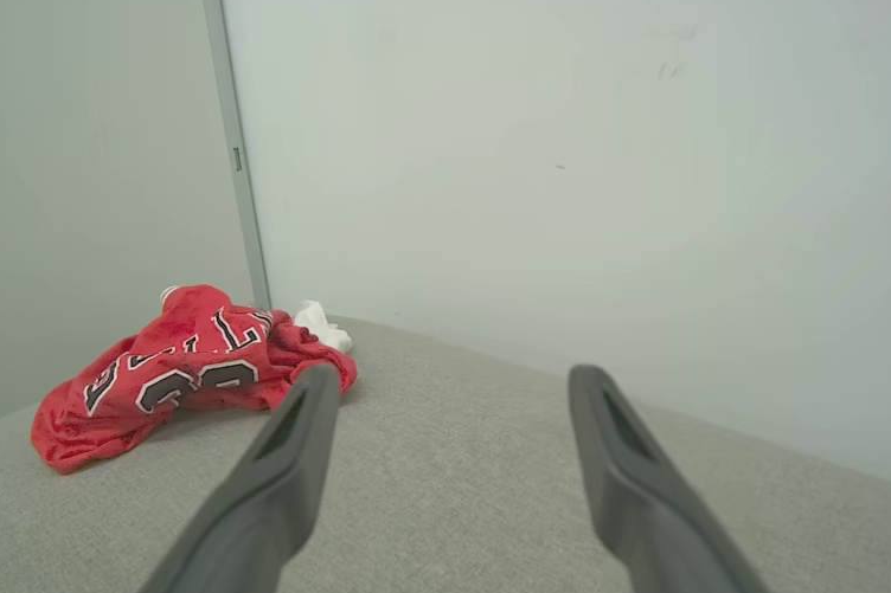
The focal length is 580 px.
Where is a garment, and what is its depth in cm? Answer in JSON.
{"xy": [179, 372], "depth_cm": 40.4}
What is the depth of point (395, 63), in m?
0.72
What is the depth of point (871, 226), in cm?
45.8
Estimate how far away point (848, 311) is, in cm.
48.6
